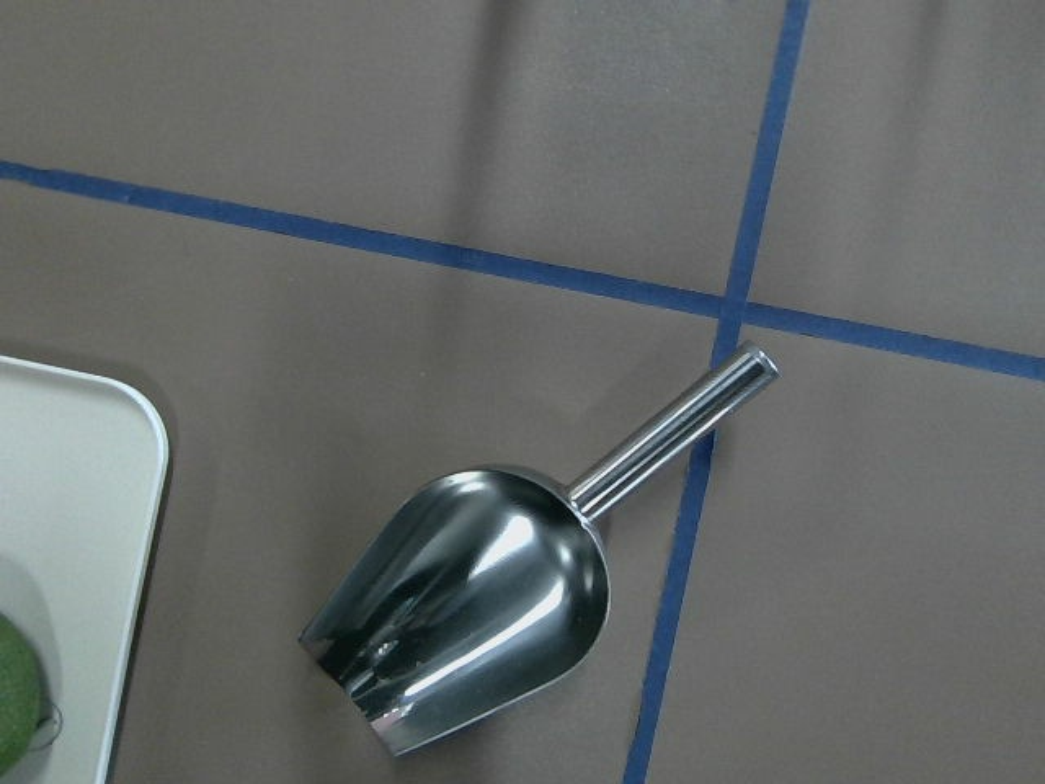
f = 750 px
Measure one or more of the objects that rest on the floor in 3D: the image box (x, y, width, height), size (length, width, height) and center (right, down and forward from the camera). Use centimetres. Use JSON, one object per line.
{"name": "metal scoop", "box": [300, 343, 477, 412], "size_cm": [22.7, 9.7, 5.3], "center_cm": [0.9, 6.7, 31.9]}

